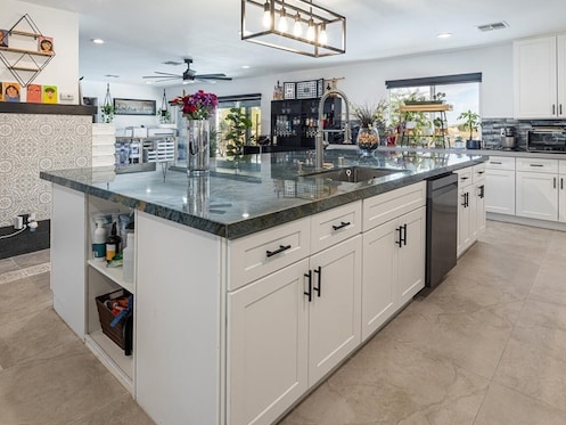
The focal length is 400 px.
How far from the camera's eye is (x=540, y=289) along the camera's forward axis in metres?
3.10

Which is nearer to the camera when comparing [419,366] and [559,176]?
[419,366]

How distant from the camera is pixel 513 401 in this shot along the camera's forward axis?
179 cm

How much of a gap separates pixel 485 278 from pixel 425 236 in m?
0.92

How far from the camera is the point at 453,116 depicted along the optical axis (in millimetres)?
6385

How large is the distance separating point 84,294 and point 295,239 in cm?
129

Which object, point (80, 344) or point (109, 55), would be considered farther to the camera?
point (109, 55)

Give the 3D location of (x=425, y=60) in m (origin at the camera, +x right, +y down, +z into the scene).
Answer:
(2.21, -2.37, 6.46)

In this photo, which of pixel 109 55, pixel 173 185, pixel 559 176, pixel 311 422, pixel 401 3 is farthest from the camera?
pixel 109 55

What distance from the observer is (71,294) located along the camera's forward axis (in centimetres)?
222

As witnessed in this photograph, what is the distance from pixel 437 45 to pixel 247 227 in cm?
548

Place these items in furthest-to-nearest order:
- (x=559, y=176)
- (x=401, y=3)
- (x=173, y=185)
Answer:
1. (x=559, y=176)
2. (x=401, y=3)
3. (x=173, y=185)

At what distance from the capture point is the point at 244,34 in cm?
268

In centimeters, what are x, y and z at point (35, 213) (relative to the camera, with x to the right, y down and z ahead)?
(-250, 1, 391)

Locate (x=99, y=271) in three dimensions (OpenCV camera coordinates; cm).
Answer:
(-94, 30, 201)

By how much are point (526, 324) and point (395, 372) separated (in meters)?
1.08

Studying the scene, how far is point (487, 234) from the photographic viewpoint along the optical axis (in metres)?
4.82

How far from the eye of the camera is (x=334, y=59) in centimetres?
678

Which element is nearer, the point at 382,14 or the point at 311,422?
the point at 311,422

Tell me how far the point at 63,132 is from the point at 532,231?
544cm

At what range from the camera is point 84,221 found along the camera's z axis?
2.01 m

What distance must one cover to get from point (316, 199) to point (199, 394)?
0.81m

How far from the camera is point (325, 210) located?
1637mm
